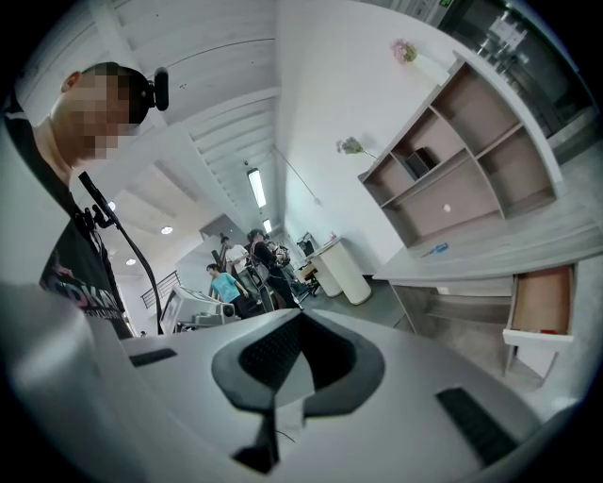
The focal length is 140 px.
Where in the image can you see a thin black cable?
[138,256]

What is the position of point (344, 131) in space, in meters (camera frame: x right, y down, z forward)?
(0.295, -0.777, 0.849)

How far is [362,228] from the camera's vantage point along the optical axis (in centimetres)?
132.3

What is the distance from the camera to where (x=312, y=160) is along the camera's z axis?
1395 mm

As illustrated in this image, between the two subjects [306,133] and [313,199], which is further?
[313,199]

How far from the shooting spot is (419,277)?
17.57 inches

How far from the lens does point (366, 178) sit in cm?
78.2

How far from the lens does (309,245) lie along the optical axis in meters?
2.75

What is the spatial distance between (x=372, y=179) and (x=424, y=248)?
51.4cm

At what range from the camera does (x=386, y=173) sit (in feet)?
2.46

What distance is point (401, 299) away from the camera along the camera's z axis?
661 mm

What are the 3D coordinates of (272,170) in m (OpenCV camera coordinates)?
(-0.544, -1.268, 2.387)

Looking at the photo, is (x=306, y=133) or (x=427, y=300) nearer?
(x=427, y=300)

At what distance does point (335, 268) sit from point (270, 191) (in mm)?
2261

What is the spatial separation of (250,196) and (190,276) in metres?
1.94

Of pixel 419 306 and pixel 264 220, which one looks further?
pixel 264 220

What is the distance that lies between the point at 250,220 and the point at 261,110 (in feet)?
8.48

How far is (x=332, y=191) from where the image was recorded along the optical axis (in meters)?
1.41
